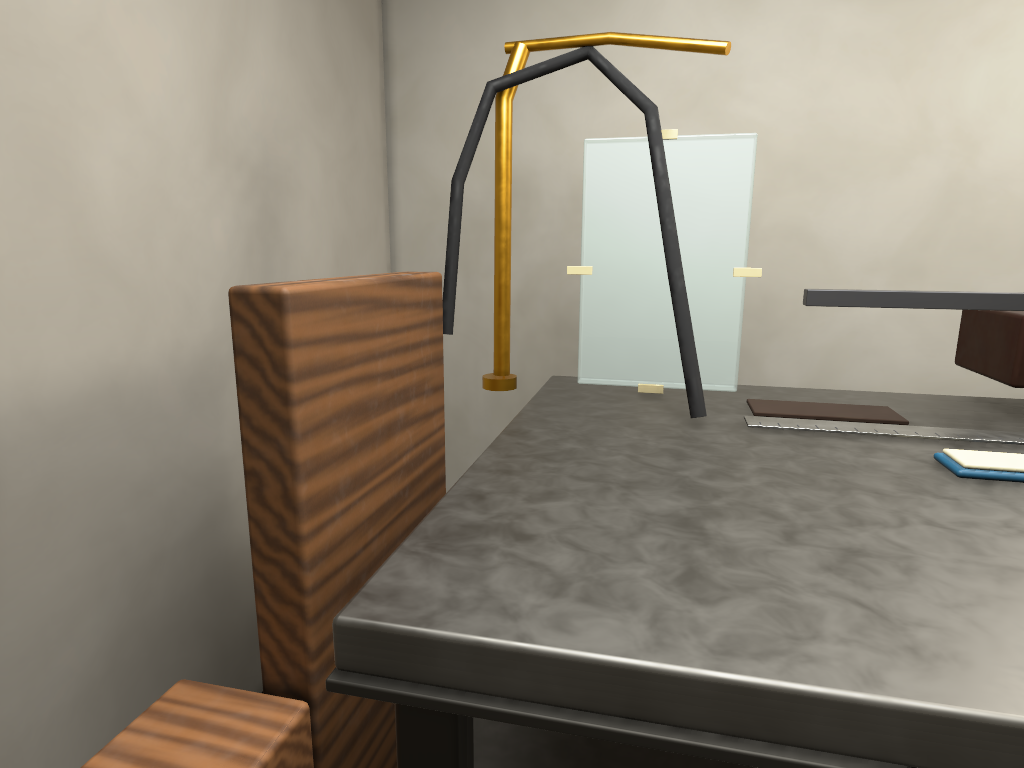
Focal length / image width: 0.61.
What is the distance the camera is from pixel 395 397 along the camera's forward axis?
1160 millimetres

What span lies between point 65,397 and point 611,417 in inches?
39.65

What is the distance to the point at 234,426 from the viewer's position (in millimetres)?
1508

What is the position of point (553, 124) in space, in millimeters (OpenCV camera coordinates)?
(137, -857, 2090)

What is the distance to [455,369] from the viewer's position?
92.28 inches

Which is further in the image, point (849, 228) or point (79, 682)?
point (849, 228)

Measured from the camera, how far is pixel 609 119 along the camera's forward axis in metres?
2.047

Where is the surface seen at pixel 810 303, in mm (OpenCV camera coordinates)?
(540, -146, 1145)

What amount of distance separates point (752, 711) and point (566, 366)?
174.9 centimetres

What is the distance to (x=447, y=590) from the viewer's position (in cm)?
66.0

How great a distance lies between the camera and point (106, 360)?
3.771 feet

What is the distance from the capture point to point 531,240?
218.4cm

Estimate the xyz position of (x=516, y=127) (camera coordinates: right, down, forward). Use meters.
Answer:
(0.015, -0.859, 2.119)

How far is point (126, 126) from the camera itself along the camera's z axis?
1.165 metres

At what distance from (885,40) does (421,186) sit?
1.487 m

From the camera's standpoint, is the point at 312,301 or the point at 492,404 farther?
the point at 492,404

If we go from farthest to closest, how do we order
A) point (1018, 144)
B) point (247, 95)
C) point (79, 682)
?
point (1018, 144) → point (247, 95) → point (79, 682)

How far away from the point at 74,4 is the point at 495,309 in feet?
3.227

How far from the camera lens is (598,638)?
0.580 m

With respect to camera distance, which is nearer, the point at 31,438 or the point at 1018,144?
the point at 31,438

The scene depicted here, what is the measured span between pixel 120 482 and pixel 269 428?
21.64 inches

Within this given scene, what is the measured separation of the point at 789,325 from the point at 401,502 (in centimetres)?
144.9

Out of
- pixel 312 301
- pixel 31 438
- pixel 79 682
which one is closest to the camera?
pixel 312 301
